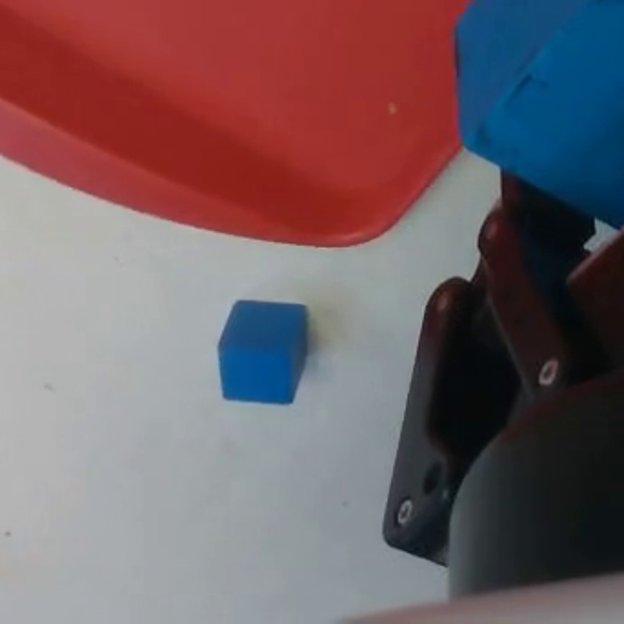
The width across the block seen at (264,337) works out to 3.5 cm.
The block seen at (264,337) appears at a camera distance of 42.7 cm.
